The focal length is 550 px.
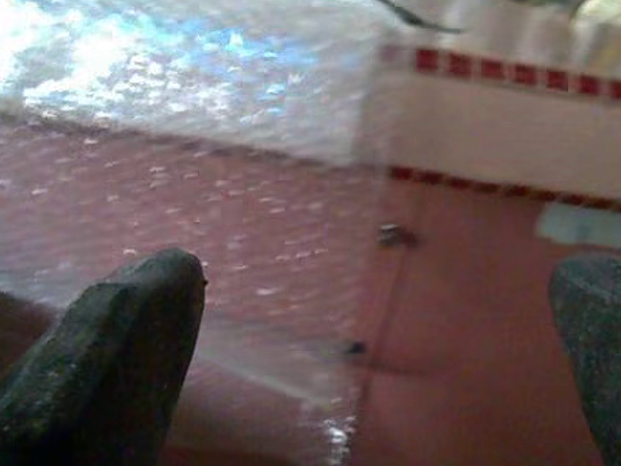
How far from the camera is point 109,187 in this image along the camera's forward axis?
1.130 feet

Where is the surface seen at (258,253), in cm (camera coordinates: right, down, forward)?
(-3.5, 1.4, 36.0)

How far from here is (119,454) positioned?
0.226ft

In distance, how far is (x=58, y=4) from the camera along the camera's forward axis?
0.29 m

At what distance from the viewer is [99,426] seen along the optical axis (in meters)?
0.06

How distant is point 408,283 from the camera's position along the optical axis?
477mm

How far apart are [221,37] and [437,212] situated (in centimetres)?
21.9

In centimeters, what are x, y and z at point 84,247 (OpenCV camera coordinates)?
(-16.0, 1.0, 38.8)

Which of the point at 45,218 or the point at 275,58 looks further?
the point at 45,218

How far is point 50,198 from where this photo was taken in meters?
0.36

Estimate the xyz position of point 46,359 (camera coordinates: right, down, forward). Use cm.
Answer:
(-3.1, 1.5, 6.4)

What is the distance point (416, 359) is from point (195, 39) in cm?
37.7

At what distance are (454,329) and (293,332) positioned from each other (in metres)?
0.18

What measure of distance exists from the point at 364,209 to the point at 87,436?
273mm

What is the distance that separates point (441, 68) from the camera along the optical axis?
31.0cm

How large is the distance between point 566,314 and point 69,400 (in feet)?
0.26

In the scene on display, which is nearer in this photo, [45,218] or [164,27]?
[164,27]

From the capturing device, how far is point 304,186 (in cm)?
32.1

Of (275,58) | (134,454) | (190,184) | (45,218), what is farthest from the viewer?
(45,218)

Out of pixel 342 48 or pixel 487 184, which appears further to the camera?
pixel 487 184

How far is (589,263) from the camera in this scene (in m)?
0.10

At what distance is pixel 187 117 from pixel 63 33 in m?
0.08

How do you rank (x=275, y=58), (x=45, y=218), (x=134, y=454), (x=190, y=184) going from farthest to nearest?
1. (x=45, y=218)
2. (x=190, y=184)
3. (x=275, y=58)
4. (x=134, y=454)
